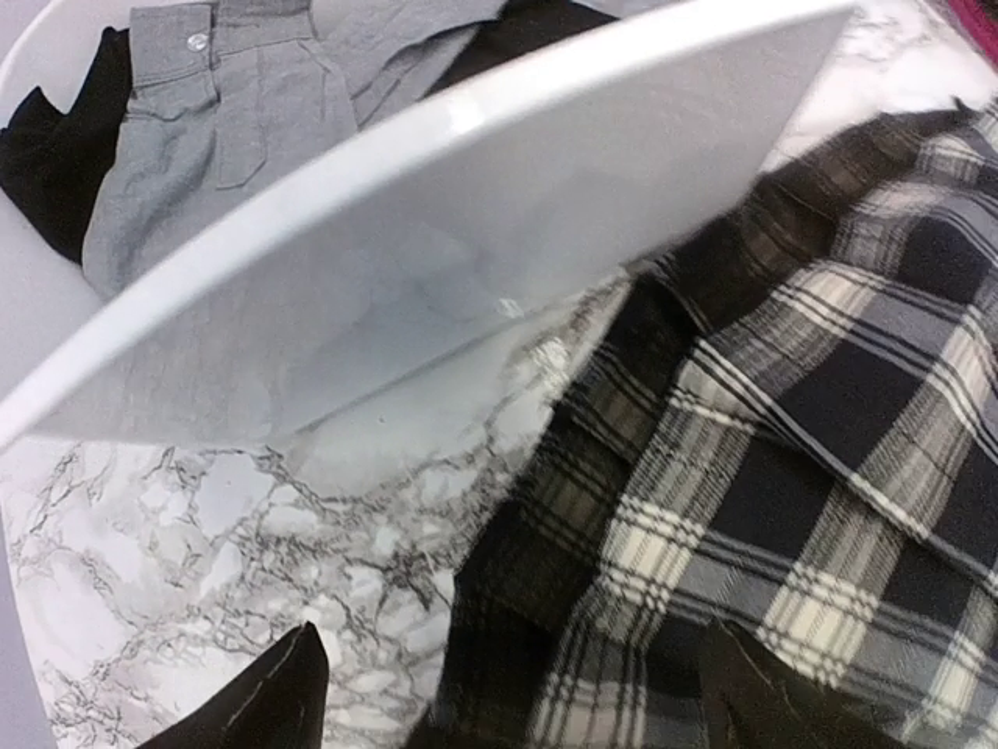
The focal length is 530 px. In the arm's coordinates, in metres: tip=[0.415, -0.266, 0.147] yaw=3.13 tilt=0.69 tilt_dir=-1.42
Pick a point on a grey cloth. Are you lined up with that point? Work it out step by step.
Grey cloth: pixel (240, 97)
Where the gripper would land if lowered straight down: (554, 580)
Error right in the picture ≈ -0.148 m
Error up in the picture ≈ 0.231 m
Picture right, in the arm's axes = (cos(yaw), sin(yaw)) = (cos(3.13), sin(3.13)) = (-1.000, 0.012)
Picture up, in the arm's axes = (-sin(yaw), cos(yaw)) = (-0.012, -1.000)
Move = error right × picture right + error up × picture up = -0.148 × (-1.000, 0.012) + 0.231 × (-0.012, -1.000) = (0.145, -0.233) m
New position = tip + move = (0.415, -0.266) + (0.145, -0.233) = (0.560, -0.499) m
Length of the move = √(0.145² + (-0.233)²) = 0.274 m
Lined up (within 0.02 m)? 0.274 ≥ 0.02, so no
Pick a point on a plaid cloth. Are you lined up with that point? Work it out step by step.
Plaid cloth: pixel (767, 453)
Where the gripper would land if lowered straight down: (554, 580)
Error right in the picture ≈ 0.090 m
Error up in the picture ≈ 0.049 m
Picture right, in the arm's axes = (cos(yaw), sin(yaw)) = (cos(3.13), sin(3.13)) = (-1.000, 0.012)
Picture up, in the arm's axes = (-sin(yaw), cos(yaw)) = (-0.012, -1.000)
Move = error right × picture right + error up × picture up = 0.090 × (-1.000, 0.012) + 0.049 × (-0.012, -1.000) = (-0.091, -0.048) m
New position = tip + move = (0.415, -0.266) + (-0.091, -0.048) = (0.324, -0.314) m
Length of the move = √((-0.091)² + (-0.048)²) = 0.103 m
Lined up (within 0.02 m)? 0.103 ≥ 0.02, so no
